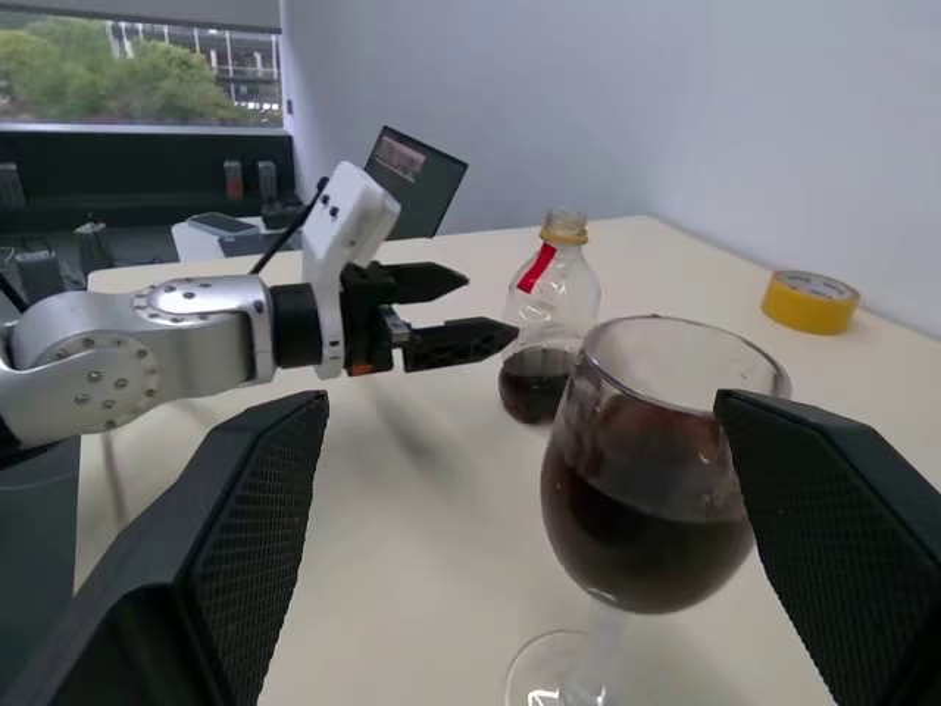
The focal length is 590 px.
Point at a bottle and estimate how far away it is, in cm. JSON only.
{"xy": [553, 297], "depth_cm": 36.0}
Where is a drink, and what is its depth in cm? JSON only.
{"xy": [644, 530], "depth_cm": 16.2}
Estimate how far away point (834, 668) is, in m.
0.072
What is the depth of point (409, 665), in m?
0.255
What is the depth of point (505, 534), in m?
0.322
